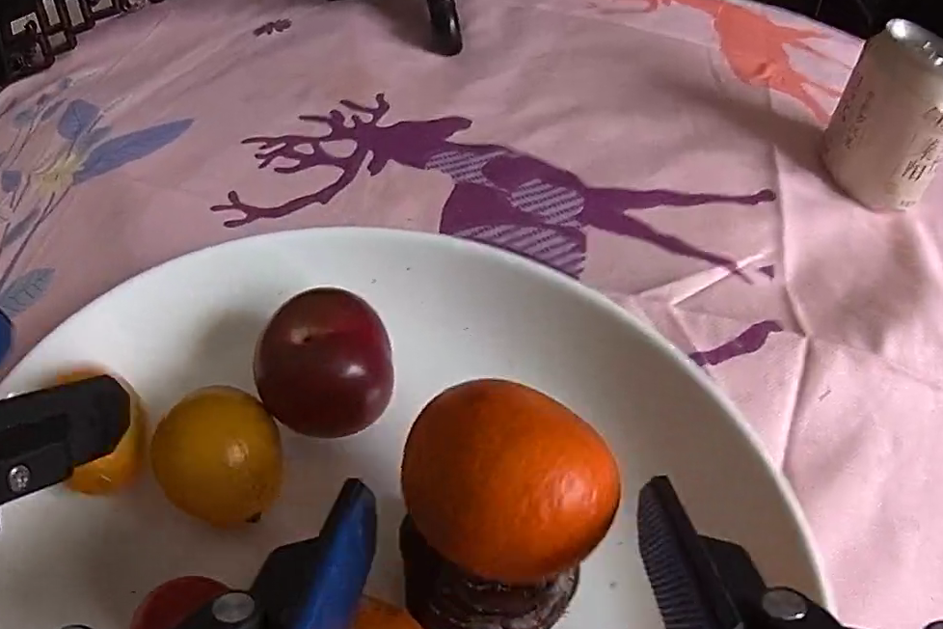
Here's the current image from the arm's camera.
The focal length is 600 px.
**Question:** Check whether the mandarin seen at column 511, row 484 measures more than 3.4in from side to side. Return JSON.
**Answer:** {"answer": false}

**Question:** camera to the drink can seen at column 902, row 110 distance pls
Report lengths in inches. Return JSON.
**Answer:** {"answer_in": 8.6}

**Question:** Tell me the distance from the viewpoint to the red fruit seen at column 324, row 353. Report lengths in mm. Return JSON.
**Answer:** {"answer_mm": 144}

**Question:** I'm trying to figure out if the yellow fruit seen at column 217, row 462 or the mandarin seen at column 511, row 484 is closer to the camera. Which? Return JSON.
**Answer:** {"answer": "mandarin"}

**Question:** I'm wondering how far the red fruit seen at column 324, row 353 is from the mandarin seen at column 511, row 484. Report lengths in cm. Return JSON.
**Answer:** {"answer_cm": 6.5}

